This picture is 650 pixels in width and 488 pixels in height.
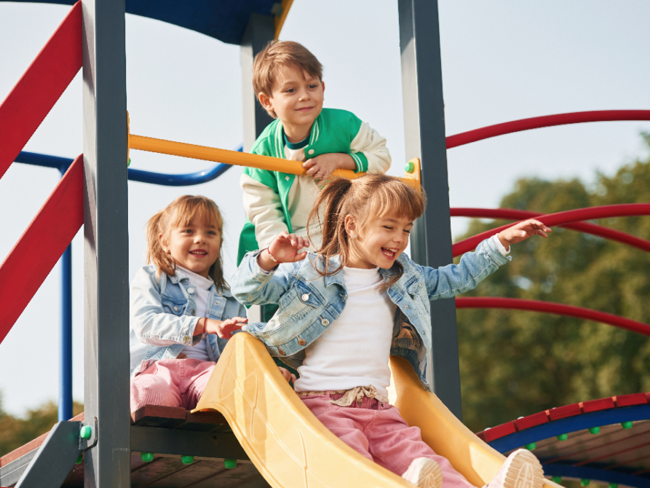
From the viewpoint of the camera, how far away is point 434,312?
2.71 meters

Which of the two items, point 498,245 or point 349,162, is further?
point 349,162

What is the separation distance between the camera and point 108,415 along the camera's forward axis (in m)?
2.11

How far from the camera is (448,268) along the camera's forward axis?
2515mm

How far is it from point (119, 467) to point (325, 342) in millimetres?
650

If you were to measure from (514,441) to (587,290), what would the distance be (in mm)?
16927

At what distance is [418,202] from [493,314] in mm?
19841

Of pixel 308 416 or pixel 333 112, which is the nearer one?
pixel 308 416

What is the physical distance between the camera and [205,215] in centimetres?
323

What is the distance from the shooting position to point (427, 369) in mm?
2698

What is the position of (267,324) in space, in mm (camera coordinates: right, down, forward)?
(-163, 229, 2329)

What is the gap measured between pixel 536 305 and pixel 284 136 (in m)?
1.37

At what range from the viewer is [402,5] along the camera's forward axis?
9.68 feet

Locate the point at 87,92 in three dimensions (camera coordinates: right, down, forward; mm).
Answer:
(-679, -434, 2341)

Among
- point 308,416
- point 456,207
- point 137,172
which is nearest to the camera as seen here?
point 308,416

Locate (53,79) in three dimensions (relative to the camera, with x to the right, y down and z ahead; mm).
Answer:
(-779, -473, 2346)

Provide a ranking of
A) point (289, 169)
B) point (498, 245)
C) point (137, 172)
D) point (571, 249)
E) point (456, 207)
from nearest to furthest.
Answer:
point (498, 245) → point (289, 169) → point (456, 207) → point (137, 172) → point (571, 249)

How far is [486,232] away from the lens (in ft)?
10.6

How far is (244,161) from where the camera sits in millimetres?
2682

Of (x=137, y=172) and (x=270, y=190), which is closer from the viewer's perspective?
(x=270, y=190)

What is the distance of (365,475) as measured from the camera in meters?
1.79

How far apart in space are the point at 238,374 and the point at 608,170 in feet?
70.2

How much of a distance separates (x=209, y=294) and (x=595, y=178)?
20742 millimetres
